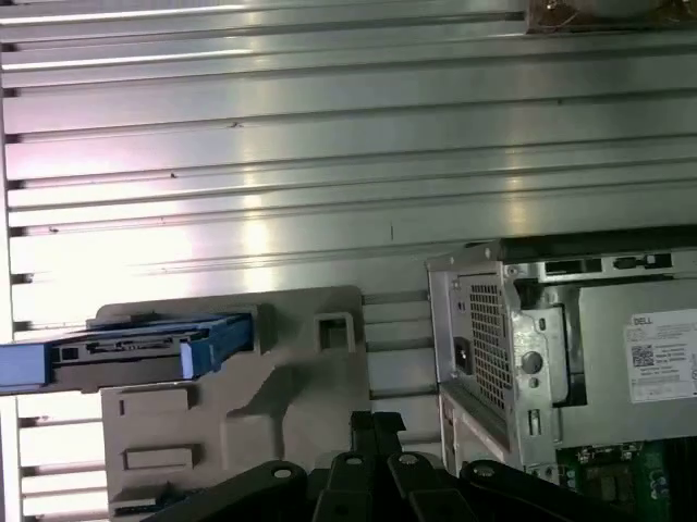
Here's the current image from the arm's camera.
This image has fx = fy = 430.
**Question:** Depth-wise, pixel (x=166, y=412) or pixel (x=253, y=474): which comes first?
**Answer:** Pixel (x=253, y=474).

**Question:** I want to know how far pixel (x=530, y=433) is from the camera.
**Answer:** Around 19.1 cm.

**Question:** Let me check the distance from pixel (x=166, y=412) to pixel (x=638, y=108).
**Answer:** Around 47.9 cm.

